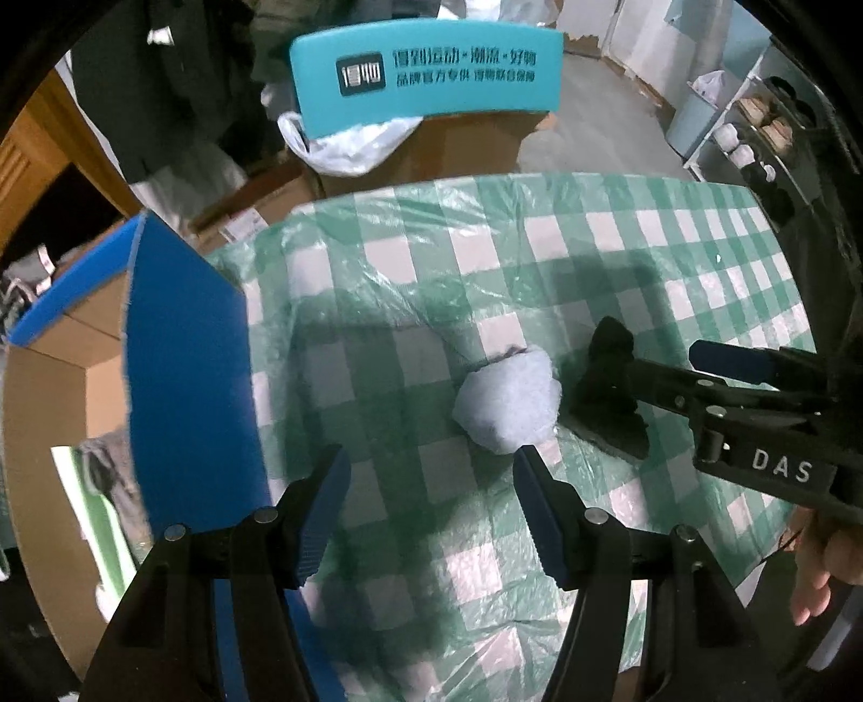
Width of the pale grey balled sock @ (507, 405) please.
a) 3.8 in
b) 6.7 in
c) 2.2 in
c
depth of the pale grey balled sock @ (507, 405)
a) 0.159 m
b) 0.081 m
a
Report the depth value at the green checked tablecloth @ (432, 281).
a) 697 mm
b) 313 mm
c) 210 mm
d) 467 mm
c
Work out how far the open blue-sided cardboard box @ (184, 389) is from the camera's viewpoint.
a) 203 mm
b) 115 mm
b
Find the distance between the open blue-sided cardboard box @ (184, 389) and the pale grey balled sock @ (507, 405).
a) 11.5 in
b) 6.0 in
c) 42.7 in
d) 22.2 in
b
